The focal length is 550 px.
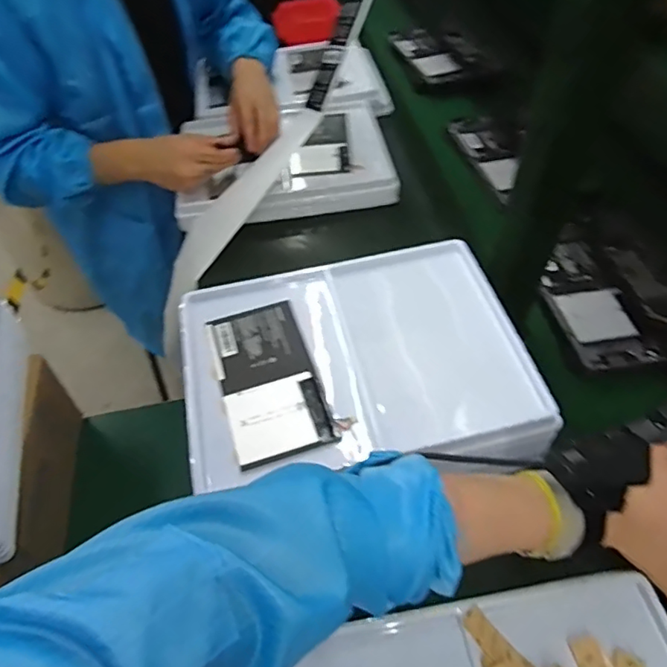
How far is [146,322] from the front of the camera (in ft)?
3.670

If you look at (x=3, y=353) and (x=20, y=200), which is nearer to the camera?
(x=3, y=353)

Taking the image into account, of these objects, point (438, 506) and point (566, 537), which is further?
point (566, 537)

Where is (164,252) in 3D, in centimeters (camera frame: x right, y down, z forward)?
(-29.8, -14.3, 96.4)

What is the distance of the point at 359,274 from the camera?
602mm

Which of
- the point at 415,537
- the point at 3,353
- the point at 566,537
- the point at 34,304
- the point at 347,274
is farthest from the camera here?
the point at 34,304

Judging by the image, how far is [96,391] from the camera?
165.5 cm

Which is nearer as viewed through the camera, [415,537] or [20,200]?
[415,537]

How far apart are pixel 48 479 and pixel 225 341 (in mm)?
339

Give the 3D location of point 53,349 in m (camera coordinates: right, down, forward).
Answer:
(-0.882, 0.050, 1.716)

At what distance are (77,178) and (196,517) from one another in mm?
660

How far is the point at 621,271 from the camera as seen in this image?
69.6 cm

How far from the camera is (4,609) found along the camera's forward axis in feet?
0.721

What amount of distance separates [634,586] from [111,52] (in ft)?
2.778

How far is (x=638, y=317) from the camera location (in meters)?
0.646

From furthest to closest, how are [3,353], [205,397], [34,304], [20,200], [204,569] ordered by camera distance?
[34,304] > [20,200] > [3,353] > [205,397] > [204,569]

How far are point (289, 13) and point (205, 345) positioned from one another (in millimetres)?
937

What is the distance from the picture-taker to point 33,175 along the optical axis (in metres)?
0.754

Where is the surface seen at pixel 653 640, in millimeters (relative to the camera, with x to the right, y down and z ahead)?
(258, 247, 438)

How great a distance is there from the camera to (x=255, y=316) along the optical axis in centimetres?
57.6

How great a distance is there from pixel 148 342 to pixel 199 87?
1.715ft

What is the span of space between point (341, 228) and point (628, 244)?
15.70 inches

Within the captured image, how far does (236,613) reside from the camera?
0.871 ft
